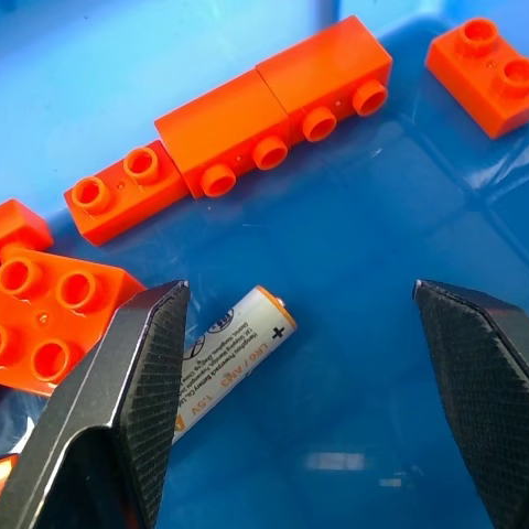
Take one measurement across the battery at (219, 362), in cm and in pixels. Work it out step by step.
Physical size ≈ 1.4 cm
Endpoints: (198, 340), (238, 382)
Apparent size = √((238 - 198)² + (382 - 340)²) = 58 px
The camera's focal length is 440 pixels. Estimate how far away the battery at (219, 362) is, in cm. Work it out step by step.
Distance = focal length × physical size / apparent size = 440 × 1.4 / 58 = 10.6 cm
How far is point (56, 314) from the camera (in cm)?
10.3
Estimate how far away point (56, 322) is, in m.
0.102
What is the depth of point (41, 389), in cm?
9.8
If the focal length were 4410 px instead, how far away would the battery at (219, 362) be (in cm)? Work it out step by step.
Distance = focal length × physical size / apparent size = 4410 × 1.4 / 58 = 106.4 cm
